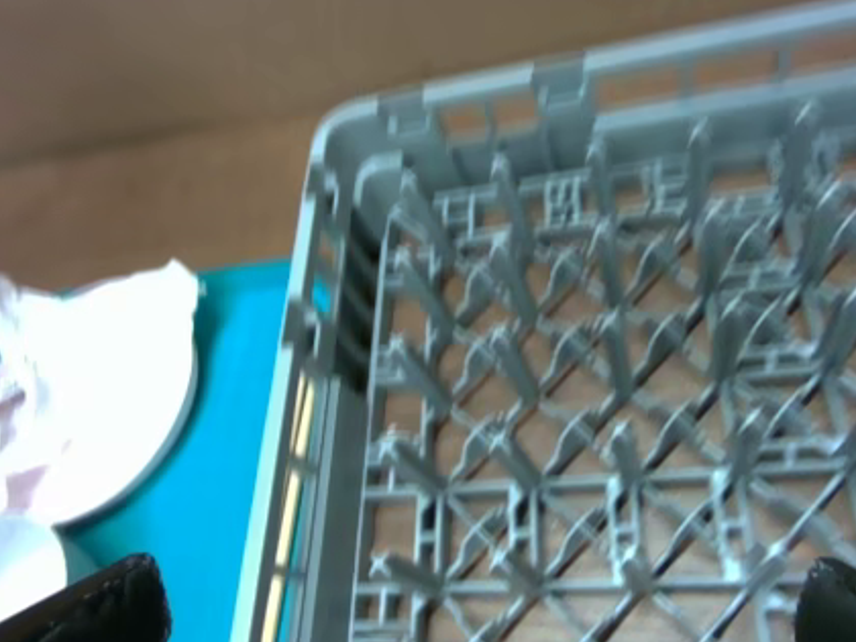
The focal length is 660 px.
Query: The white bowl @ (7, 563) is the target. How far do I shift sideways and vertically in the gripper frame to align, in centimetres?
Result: 29.9cm to the left, 22.2cm down
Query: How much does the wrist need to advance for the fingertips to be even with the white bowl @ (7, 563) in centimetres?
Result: 24.6cm
